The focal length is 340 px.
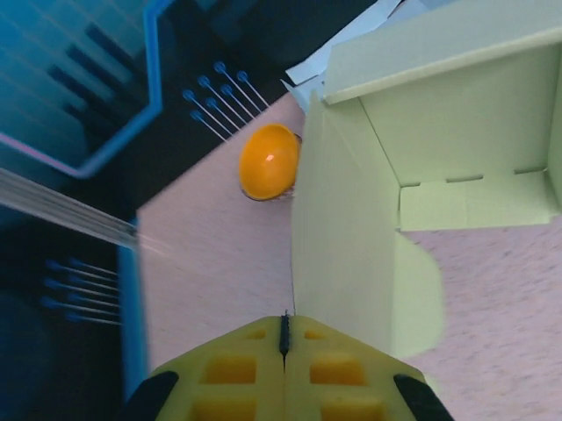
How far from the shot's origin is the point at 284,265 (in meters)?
0.50

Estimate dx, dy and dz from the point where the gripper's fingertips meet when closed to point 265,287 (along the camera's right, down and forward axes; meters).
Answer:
(-0.024, 0.078, 0.407)

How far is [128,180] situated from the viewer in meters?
0.69

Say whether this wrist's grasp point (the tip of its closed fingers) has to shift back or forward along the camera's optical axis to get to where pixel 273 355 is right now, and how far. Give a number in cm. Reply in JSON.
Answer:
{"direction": "back", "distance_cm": 2.5}

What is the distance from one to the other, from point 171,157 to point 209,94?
0.15 metres

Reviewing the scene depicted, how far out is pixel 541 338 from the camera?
1.030 ft

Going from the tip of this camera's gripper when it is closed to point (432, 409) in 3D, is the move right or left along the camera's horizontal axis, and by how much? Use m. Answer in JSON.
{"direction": "right", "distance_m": 0.022}

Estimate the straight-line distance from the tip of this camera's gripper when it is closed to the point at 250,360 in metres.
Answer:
0.03

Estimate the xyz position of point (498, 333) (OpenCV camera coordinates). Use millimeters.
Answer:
(214, 122, 333)

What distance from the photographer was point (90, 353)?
564 mm

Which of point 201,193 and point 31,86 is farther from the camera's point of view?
point 201,193

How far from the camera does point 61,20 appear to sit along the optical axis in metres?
0.46

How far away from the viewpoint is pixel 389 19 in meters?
0.56

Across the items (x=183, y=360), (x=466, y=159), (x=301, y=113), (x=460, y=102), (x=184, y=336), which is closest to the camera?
(x=183, y=360)

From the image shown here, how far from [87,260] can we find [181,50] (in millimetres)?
438

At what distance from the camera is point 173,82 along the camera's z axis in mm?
570

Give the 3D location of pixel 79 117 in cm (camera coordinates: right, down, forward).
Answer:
(-33.7, -15.4, 56.7)

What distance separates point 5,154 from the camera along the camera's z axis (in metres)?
0.57

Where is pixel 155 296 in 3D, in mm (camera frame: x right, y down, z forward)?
(-226, 156, 616)

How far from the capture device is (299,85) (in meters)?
0.60

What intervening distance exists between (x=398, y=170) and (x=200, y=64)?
434 millimetres

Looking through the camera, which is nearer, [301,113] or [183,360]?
[183,360]

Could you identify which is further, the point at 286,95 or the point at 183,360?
the point at 286,95

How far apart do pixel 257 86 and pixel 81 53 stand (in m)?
0.28

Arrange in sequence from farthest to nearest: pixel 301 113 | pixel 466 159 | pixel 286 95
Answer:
pixel 286 95 > pixel 301 113 > pixel 466 159

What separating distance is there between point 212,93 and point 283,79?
0.431 feet

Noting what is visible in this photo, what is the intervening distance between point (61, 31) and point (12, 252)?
0.36 m
